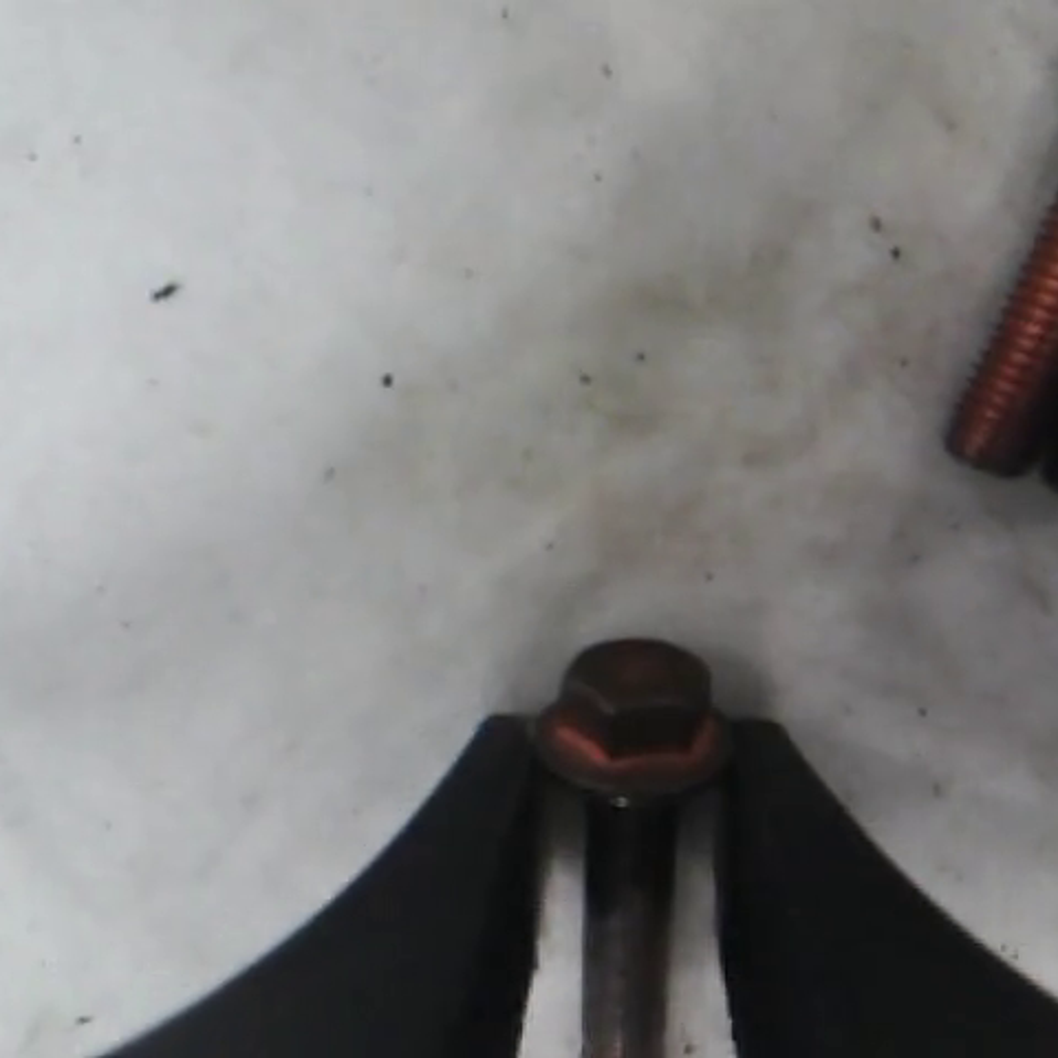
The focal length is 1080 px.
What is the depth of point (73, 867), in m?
0.13
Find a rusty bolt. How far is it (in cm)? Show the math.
Pixel: (635, 728)
Edge pixels: (538, 720), (721, 720)
Size in the image = 721 - 538 = 183 px
Actual size ≈ 1.9 cm
Distance from the camera = focal length × actual size / size in the image = 1080 × 1.9 / 183 = 11.2 cm
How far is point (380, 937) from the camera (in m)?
0.07
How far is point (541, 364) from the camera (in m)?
0.11
